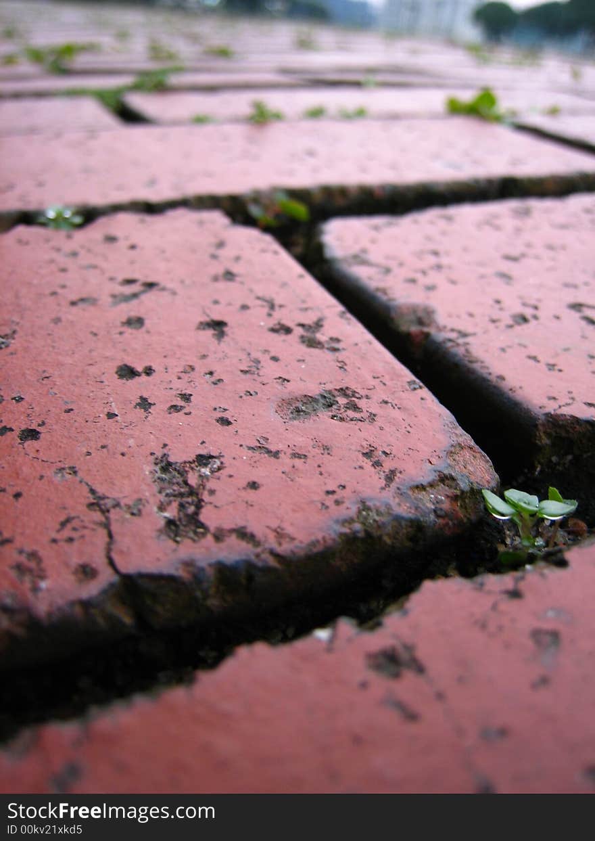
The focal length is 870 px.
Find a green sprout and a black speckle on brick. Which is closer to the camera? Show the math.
Green sprout: pixel (530, 513), depth ~ 15.3 cm
Black speckle on brick: pixel (394, 661), depth ~ 12.5 cm
Depths: 12.5 < 15.3
Answer: black speckle on brick
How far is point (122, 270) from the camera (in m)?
0.21
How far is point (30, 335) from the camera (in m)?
0.18
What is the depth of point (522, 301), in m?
0.20
